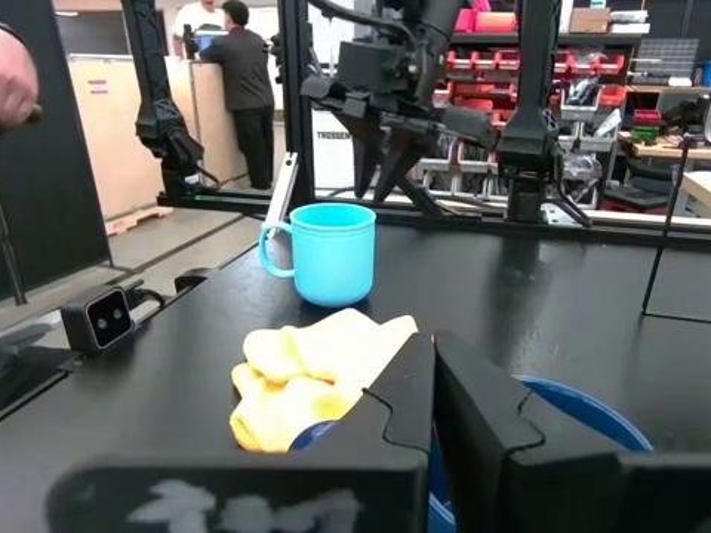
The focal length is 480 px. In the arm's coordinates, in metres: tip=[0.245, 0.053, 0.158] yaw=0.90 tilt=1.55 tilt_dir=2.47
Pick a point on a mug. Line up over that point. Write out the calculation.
Mug: at (329, 230)
Spot straight below the gripper: below the picture
Error right in the picture ≈ -0.062 m
Error up in the picture ≈ 0.349 m
Picture right, in the arm's axes = (cos(yaw), sin(yaw)) = (cos(0.90), sin(0.90)) = (0.622, 0.783)
Picture up, in the arm's axes = (-sin(yaw), cos(yaw)) = (-0.783, 0.622)
Move = error right × picture right + error up × picture up = -0.062 × (0.622, 0.783) + 0.349 × (-0.783, 0.622) = (-0.312, 0.169) m
New position = tip + move = (0.245, 0.053) + (-0.312, 0.169) = (-0.067, 0.222) m
Distance to move = √((-0.312)² + 0.169²) = 0.355 m
Lined up before the move (within 0.02 m)? 0.355 ≥ 0.02, so no
